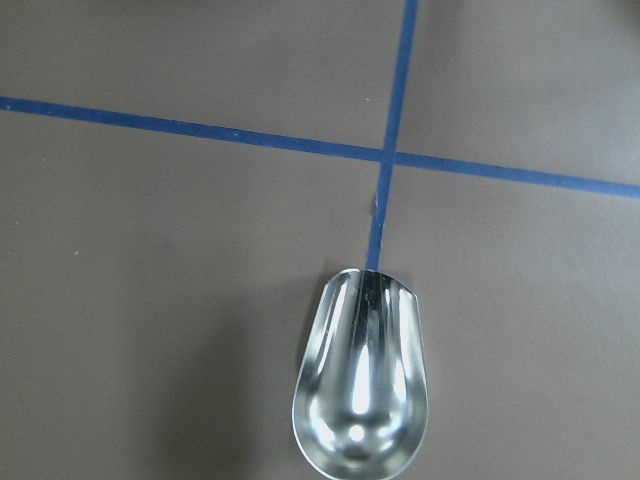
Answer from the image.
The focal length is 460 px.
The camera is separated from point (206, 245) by 354 mm.
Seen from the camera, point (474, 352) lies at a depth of 366 mm.
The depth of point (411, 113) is 357 mm.
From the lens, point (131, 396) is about 356 mm away.
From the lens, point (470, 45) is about 357 mm away.
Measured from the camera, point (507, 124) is 360 mm away.
